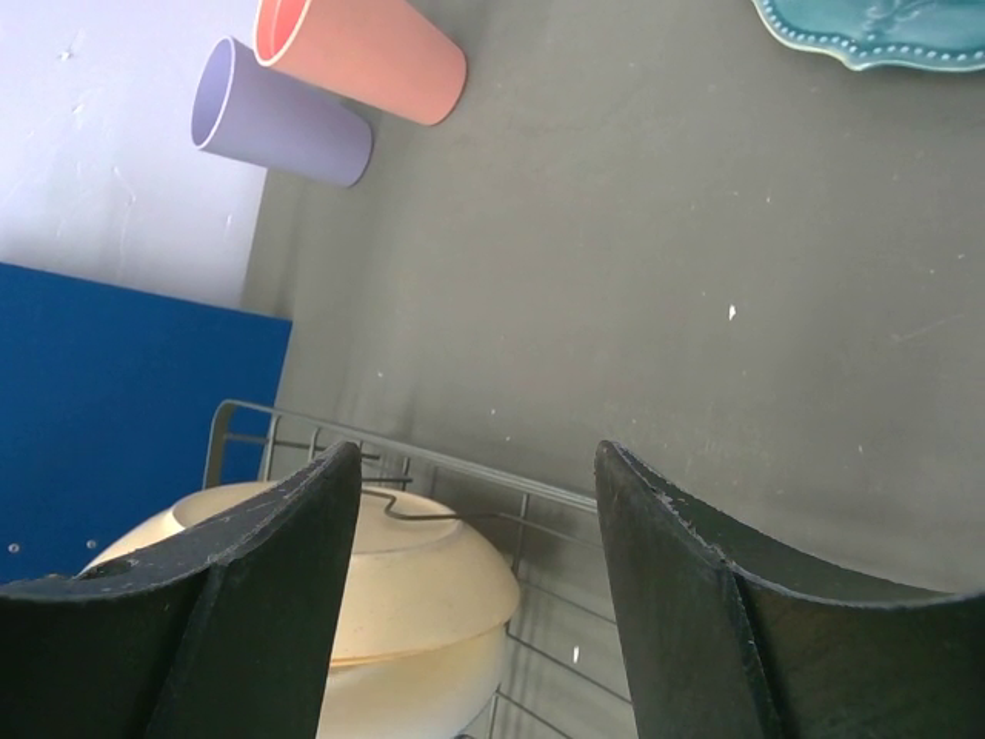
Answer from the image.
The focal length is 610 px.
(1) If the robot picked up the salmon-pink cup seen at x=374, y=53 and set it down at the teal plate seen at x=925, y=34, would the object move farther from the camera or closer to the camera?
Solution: Closer
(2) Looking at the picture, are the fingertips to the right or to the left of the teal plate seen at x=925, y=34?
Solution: Left
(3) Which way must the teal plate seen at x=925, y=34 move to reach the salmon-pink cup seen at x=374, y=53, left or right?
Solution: Left
